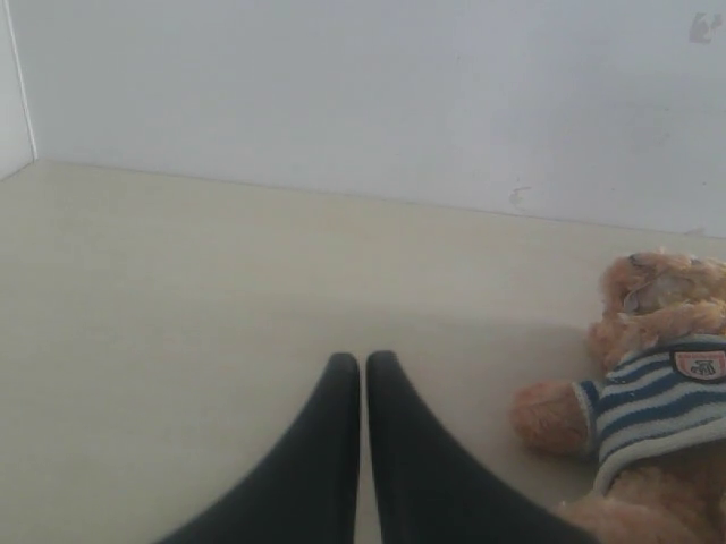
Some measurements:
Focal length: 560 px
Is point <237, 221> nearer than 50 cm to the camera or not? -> No
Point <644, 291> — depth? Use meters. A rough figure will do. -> I'd say 0.39 m.
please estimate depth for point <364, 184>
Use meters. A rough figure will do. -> The camera is 0.67 m from point <364, 184>.
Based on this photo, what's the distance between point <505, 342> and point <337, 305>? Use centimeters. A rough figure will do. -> Somewhere around 14 cm.
